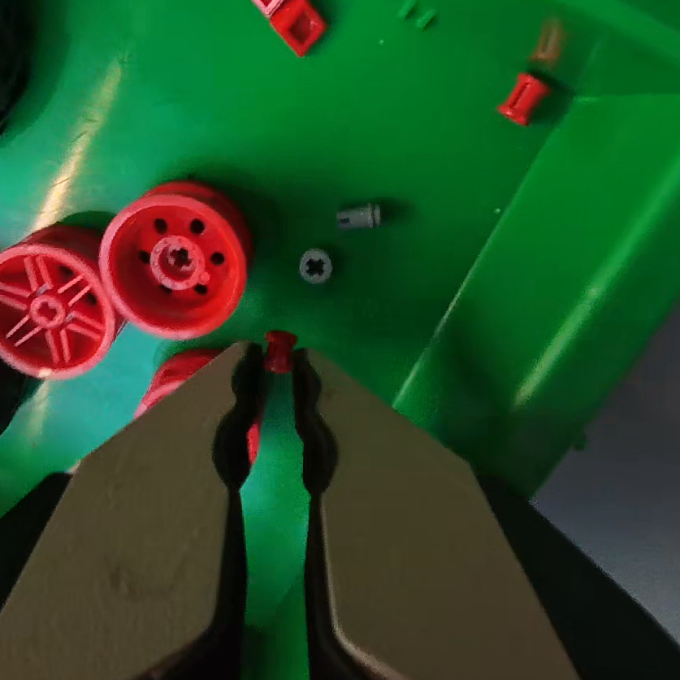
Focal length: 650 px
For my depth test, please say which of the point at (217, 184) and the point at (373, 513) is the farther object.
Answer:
The point at (217, 184).
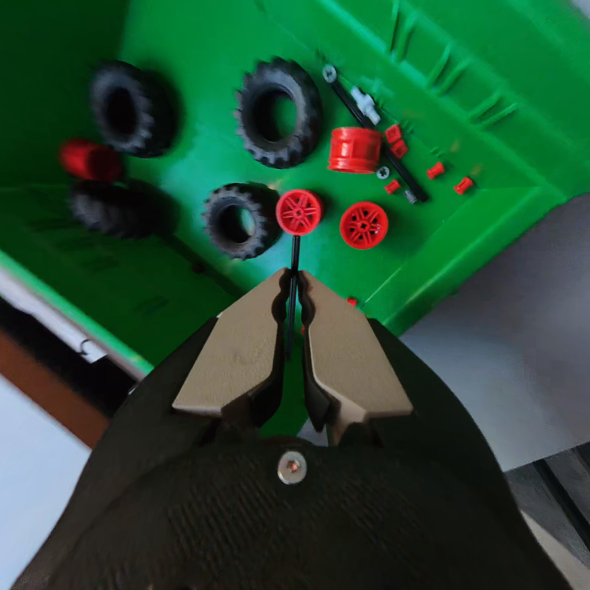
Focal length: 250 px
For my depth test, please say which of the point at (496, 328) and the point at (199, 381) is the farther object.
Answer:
The point at (496, 328).
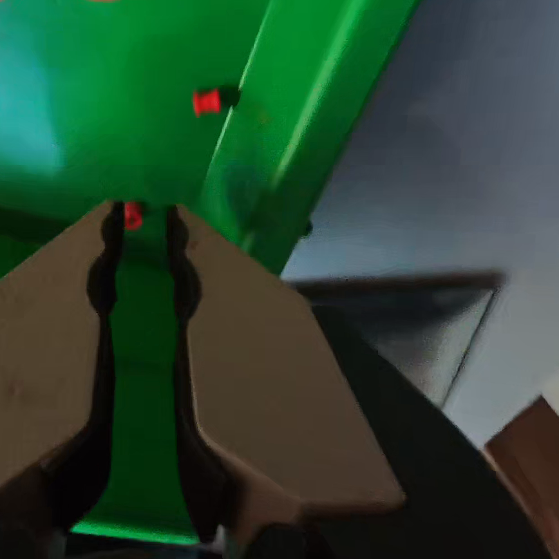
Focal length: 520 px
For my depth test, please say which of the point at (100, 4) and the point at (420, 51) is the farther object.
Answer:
The point at (420, 51).
